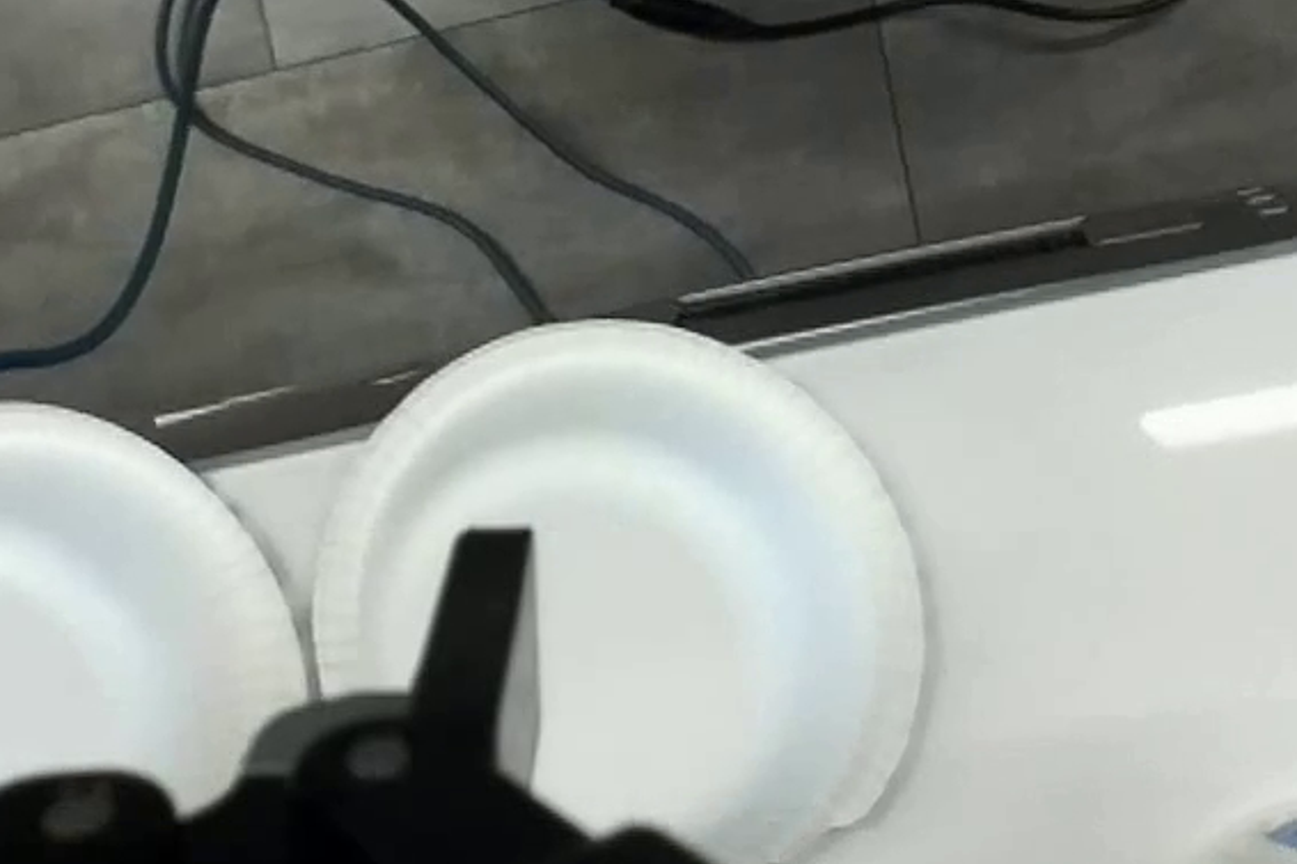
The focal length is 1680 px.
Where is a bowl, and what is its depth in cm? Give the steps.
Position in the image: (672, 597)
Edges: (384, 425), (916, 737)
Size in the image = sqrt((916 - 384)**2 + (737 - 425)**2) = 617 px
Real size ~ 15.1 cm
Depth = focal length * real size / size in the image = 1680 * 15.1 / 617 = 41.1 cm
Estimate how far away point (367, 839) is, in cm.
10.7
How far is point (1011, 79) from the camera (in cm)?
116.7
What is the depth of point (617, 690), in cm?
38.5
